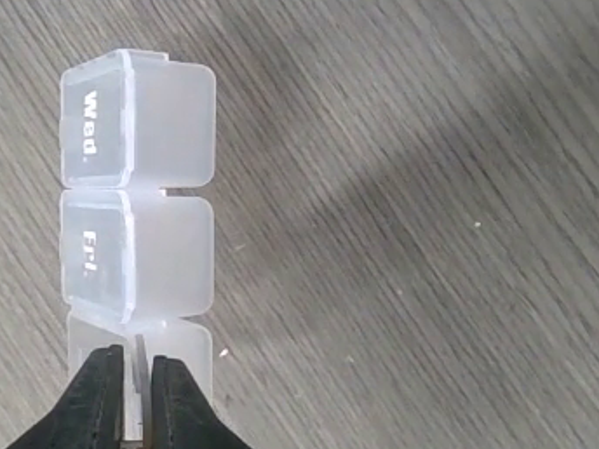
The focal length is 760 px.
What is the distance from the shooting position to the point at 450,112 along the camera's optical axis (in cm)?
19.8

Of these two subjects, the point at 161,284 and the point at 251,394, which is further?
the point at 251,394

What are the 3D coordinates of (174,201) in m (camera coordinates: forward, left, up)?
(0.162, 0.027, 0.005)

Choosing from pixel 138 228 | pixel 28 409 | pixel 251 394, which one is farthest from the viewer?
pixel 28 409

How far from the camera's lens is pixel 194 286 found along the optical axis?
16.6 cm

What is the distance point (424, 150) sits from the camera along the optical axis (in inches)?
7.89

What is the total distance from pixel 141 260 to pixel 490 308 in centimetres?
9.4

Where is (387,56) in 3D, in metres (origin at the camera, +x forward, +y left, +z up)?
(0.199, -0.021, 0.042)

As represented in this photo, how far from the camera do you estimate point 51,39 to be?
21.9 centimetres

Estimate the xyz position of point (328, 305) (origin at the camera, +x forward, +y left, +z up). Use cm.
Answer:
(21.2, -0.7, -2.3)

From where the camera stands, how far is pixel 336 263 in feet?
0.689

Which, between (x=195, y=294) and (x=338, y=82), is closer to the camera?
(x=195, y=294)

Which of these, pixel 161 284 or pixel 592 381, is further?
pixel 592 381

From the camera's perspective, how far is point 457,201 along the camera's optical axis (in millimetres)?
201

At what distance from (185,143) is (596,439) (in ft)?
0.417

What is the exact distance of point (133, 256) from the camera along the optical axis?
0.155 meters

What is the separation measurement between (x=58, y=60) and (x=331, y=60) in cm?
8.1

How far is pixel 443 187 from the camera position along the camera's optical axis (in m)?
0.201

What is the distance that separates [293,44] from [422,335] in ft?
0.274

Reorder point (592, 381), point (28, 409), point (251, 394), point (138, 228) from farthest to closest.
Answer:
point (28, 409) > point (251, 394) > point (592, 381) > point (138, 228)

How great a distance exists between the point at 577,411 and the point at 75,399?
14.0 centimetres

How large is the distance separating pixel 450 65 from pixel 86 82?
88 millimetres

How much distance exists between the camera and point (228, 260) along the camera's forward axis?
0.712 feet
